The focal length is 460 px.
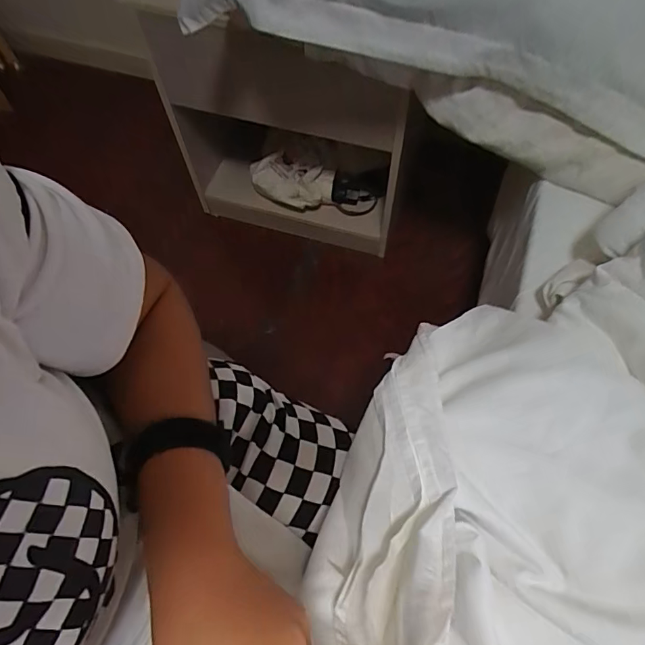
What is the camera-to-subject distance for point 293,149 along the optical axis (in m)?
1.07

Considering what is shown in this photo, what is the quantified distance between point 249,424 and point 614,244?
0.47 meters

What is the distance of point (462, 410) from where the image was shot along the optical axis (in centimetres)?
44.9

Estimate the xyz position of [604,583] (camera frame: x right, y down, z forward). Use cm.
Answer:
(22.3, 20.6, 36.3)

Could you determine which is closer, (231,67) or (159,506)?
(159,506)

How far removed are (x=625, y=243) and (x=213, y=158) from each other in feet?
3.25

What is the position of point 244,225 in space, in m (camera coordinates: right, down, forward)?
(-0.211, -0.262, 1.241)

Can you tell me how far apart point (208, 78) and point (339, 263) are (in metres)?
0.54

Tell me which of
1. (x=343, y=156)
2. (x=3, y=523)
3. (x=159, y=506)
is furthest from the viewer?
(x=343, y=156)

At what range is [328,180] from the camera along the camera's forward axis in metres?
1.10

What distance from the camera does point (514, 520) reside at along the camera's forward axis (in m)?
0.40

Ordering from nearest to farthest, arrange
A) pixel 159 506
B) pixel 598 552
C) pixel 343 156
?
pixel 159 506
pixel 598 552
pixel 343 156

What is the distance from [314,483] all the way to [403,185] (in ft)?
2.50

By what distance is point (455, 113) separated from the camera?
0.69m

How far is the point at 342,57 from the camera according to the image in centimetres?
63.5

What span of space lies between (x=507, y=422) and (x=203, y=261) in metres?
1.08

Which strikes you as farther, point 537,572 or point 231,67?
point 231,67

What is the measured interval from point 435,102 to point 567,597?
61.5 centimetres

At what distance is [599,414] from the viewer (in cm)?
40.9

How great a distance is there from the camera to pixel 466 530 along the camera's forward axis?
398 millimetres

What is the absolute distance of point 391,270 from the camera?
1.14 m

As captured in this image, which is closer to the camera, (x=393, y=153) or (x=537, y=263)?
(x=537, y=263)

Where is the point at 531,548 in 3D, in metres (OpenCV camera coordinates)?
(0.178, 0.192, 0.390)
